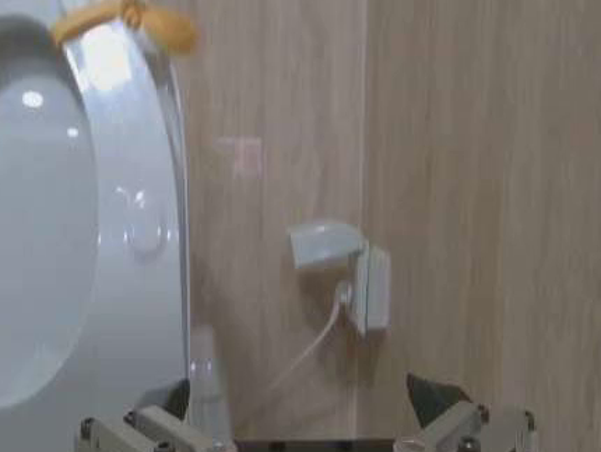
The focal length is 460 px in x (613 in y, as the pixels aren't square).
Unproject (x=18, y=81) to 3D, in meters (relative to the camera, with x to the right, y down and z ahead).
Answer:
(-0.317, -0.122, 0.501)

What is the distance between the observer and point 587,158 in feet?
1.013

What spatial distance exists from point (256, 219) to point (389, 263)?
0.227 metres

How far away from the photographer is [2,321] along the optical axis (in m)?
0.468

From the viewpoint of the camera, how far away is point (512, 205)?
0.387 meters

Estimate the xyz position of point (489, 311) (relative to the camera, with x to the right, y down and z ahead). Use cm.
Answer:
(17.0, 5.8, 41.2)

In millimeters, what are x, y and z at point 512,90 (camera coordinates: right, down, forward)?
(179, -86, 395)

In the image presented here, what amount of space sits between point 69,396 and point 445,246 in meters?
0.397

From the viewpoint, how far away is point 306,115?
762 millimetres

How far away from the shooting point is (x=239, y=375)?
0.722 metres

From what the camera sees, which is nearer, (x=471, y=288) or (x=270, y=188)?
(x=471, y=288)

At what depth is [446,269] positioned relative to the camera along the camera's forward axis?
495mm

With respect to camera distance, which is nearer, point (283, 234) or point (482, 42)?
point (482, 42)

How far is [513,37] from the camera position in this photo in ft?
1.300

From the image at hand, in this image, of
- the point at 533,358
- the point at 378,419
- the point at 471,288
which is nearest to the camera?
the point at 533,358

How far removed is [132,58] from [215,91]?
273 mm

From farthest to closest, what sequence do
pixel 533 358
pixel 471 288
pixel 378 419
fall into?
pixel 378 419, pixel 471 288, pixel 533 358

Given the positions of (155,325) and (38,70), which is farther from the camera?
(38,70)

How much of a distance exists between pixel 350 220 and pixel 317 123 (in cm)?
13.1

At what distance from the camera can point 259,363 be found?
0.728 meters

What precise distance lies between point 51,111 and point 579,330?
1.733ft

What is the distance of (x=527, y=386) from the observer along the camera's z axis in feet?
1.170

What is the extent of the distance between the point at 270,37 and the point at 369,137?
0.207 m
